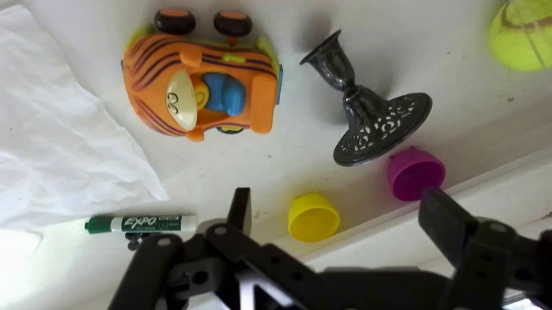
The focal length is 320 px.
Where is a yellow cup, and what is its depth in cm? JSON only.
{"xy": [314, 217], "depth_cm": 36.2}
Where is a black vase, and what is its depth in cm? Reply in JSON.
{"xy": [366, 110], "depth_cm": 25.7}
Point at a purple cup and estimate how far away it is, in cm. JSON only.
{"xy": [415, 174], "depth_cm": 35.9}
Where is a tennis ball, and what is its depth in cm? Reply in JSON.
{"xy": [521, 38], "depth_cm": 24.7}
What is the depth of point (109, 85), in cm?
27.7
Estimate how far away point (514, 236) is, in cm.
11.2
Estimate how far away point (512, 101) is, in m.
0.33
